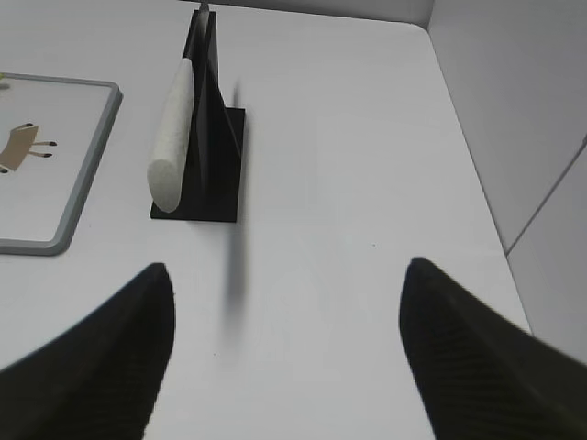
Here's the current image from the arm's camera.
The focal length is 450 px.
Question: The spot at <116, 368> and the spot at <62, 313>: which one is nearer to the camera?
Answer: the spot at <116, 368>

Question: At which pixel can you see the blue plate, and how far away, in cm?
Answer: I can't tell, because I don't see any blue plate.

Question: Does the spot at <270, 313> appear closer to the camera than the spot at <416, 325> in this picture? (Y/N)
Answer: N

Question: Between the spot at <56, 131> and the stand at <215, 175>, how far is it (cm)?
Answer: 16.4 centimeters

